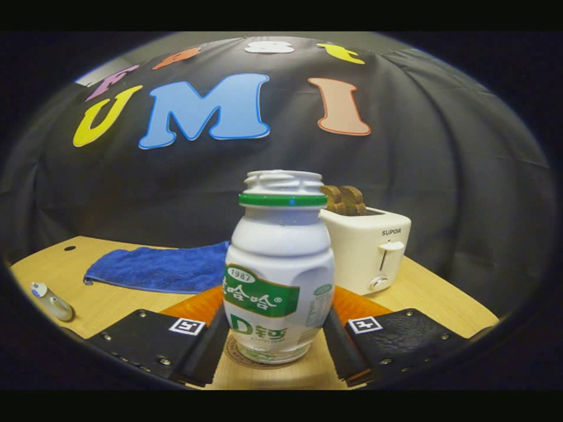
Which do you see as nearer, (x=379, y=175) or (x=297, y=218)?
(x=297, y=218)

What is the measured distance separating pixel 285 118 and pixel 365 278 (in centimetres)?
40.4

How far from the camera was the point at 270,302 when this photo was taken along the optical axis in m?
0.071

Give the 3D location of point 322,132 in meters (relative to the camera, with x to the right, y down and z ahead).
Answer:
(0.104, -0.219, 0.385)

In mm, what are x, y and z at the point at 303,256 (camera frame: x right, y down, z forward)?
(10, 22, 74)

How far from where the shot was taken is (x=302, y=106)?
1.191 feet

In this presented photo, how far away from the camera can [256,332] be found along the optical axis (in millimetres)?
76

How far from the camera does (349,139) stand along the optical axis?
1.294 ft

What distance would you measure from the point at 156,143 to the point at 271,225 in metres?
0.454

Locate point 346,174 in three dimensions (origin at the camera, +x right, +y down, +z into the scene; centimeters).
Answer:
(16.4, -10.5, 41.6)

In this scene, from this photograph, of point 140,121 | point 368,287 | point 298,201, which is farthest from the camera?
point 140,121

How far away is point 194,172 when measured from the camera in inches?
14.65

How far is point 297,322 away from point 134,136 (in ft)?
1.901

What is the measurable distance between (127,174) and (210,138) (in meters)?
0.277

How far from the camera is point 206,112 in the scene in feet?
1.101

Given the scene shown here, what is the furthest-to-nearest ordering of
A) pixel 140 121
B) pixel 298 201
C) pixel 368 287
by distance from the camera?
pixel 140 121 → pixel 368 287 → pixel 298 201

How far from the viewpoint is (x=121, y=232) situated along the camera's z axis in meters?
0.380

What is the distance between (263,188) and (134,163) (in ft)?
1.605

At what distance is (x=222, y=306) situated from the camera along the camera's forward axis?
93 mm

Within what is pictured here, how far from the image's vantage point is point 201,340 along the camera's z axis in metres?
0.053

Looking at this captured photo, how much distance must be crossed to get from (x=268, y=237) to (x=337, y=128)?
1.407 feet

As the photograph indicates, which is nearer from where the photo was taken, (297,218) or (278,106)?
(297,218)

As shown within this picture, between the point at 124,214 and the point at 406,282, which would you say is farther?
the point at 124,214
